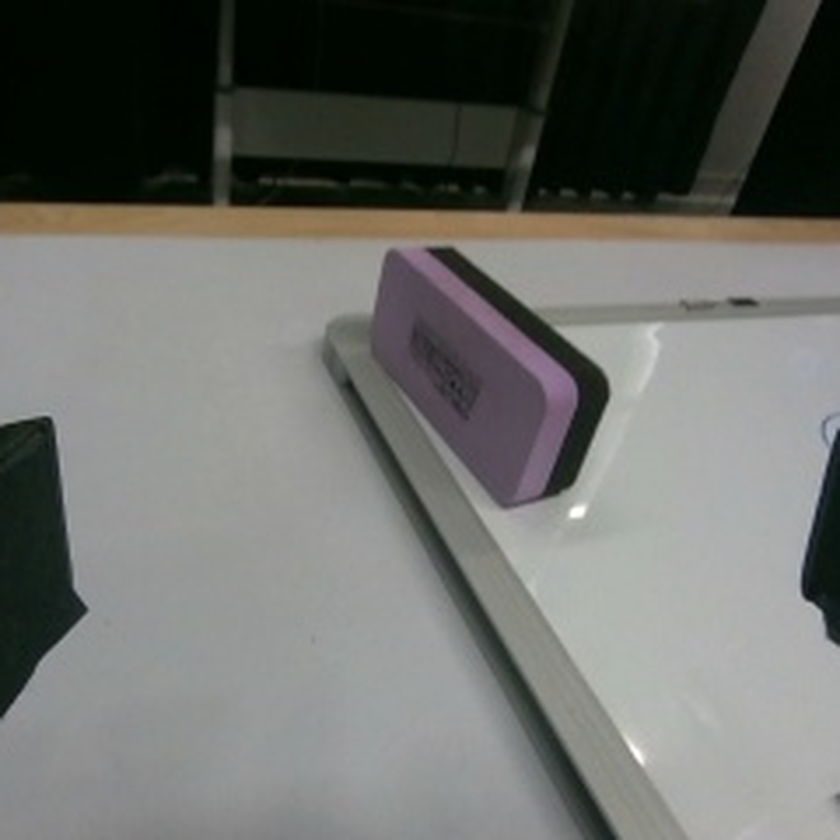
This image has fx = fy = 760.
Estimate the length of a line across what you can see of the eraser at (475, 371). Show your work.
Real size ≈ 5.7 cm
Opposite edges: (427, 421), (533, 314)
Apparent size = √((533 − 427)² + (421 − 314)²) = 151 px
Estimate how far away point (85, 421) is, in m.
0.28
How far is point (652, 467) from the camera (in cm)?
29.2
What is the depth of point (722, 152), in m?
2.65
